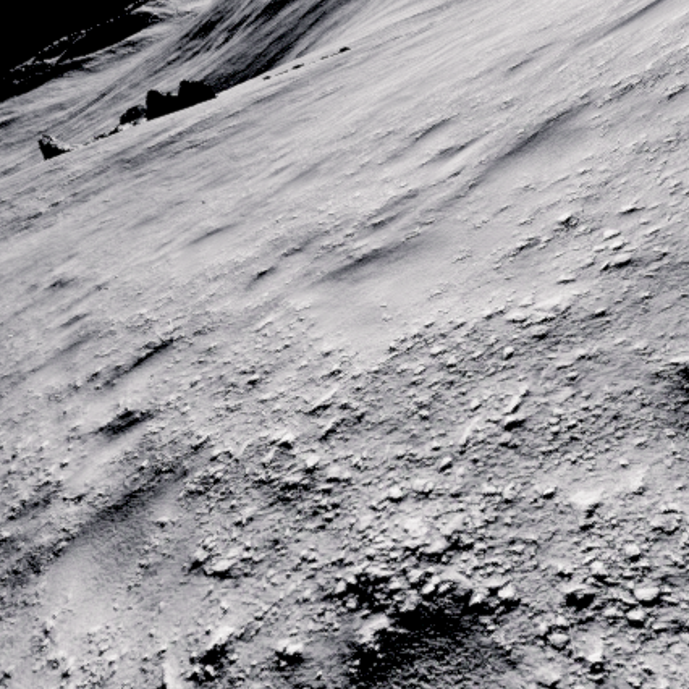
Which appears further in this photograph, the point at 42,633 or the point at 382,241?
the point at 382,241

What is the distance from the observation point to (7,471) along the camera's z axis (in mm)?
4639

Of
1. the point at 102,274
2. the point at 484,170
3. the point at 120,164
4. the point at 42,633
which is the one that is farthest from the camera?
the point at 120,164

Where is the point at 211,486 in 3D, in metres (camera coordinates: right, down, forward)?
(-0.77, 0.81, 2.92)

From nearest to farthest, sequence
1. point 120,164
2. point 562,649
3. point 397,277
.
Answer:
point 562,649
point 397,277
point 120,164

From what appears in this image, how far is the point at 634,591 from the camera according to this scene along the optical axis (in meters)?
1.50

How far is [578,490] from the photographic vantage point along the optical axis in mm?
1802

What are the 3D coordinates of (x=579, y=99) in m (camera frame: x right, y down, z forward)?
(1.91, -2.01, 4.41)

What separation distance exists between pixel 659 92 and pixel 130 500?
4488 millimetres

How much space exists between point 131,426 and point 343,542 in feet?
8.79

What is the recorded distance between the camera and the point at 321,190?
6711mm

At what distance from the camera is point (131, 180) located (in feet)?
55.0

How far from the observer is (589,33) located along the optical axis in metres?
6.07

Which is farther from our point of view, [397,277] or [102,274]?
[102,274]

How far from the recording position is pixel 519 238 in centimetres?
325

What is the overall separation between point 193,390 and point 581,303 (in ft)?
9.40

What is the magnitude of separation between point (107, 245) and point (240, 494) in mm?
9900

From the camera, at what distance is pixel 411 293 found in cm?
342

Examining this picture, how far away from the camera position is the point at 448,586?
1782 mm

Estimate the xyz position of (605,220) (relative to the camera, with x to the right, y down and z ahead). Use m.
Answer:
(1.40, -0.67, 2.90)

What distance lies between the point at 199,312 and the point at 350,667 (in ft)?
13.7

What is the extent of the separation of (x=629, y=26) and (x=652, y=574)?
18.4 ft

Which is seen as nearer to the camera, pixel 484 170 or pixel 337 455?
pixel 337 455
